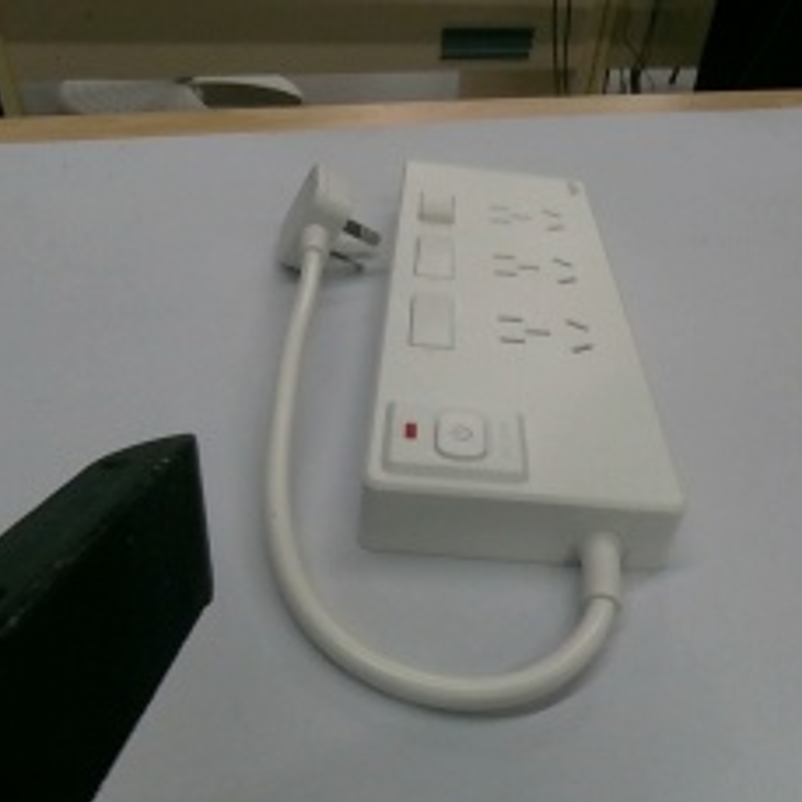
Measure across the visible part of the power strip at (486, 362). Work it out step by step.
Real size ≈ 8.4 cm
Endpoints: (382, 354), (643, 376)
Apparent size = √((643 - 382)² + (376 - 354)²) = 262 px
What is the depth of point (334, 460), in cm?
23.4
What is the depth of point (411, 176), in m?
0.340
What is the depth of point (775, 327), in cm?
32.9
